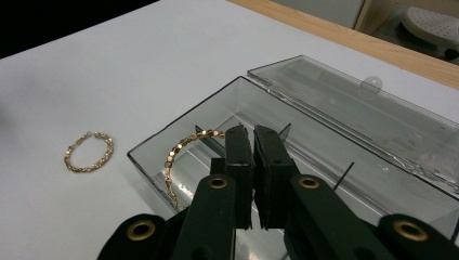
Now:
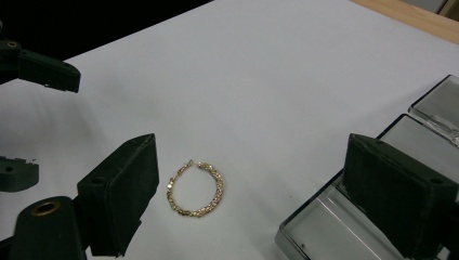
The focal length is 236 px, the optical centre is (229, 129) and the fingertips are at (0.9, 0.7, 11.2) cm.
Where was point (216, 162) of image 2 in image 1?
[111, 132]
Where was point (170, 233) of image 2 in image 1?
[63, 186]
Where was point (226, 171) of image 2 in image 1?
[118, 138]
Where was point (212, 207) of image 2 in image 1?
[101, 163]
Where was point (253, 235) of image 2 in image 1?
[132, 179]
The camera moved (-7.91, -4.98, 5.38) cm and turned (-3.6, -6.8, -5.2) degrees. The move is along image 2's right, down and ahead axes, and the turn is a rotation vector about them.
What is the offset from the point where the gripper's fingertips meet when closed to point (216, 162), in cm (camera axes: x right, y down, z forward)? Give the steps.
Same point in image 1: (111, 132)
Lens distortion: small
Without the rotation = (111, 132) rotated by (3.6, 6.8, 5.2) degrees = (145, 108)
Disparity in x = 145 - 216 = -71 px
Pixels from centre = 145 - 229 = -84 px
Depth = (focal length * move right - pixels from centre * move ahead) / disparity = (236 * (-7.91) - (-84) * 5.38) / (-71) = (-1866.76 - (-451.92)) / (-71) = -1414.84 / (-71) = 19.9 cm
Right of the camera = (x - centre x) * depth / focal length = (216 - 229) * 19.9 / 236 = -1.1 cm
Down from the camera = (y - centre y) * depth / focal length = (162 - 129) * 19.9 / 236 = 2.8 cm
From the fingertips = (right, down, depth) - fingertips = (-1.1, 2.8, 19.9) - (0.9, 0.7, 11.2) = (-2.0, 2.1, 8.7) cm
Would closing now pinch that exact spot? no
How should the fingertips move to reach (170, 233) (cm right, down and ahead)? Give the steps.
Same point in image 1: (63, 186)
Lens distortion: small
Without the rotation = (63, 186) rotated by (3.6, 6.8, 5.2) degrees = (100, 154)
Disparity in y = 154 - 233 = -79 px
Pixels from centre = 154 - 129 = 25 px
Depth = (focal length * move down - pixels from centre * move ahead) / disparity = (236 * (-4.98) - 25 * 5.38) / (-79) = (-1175.28 - 134.5) / (-79) = -1309.78 / (-79) = 16.6 cm
Right of the camera = (x - centre x) * depth / focal length = (170 - 229) * 16.6 / 236 = -4.2 cm
Down from the camera = (y - centre y) * depth / focal length = (233 - 129) * 16.6 / 236 = 7.3 cm
From the fingertips = (right, down, depth) - fingertips = (-4.2, 7.3, 16.6) - (0.9, 0.7, 11.2) = (-5.1, 6.6, 5.4) cm
Would closing now pinch that exact spot? no
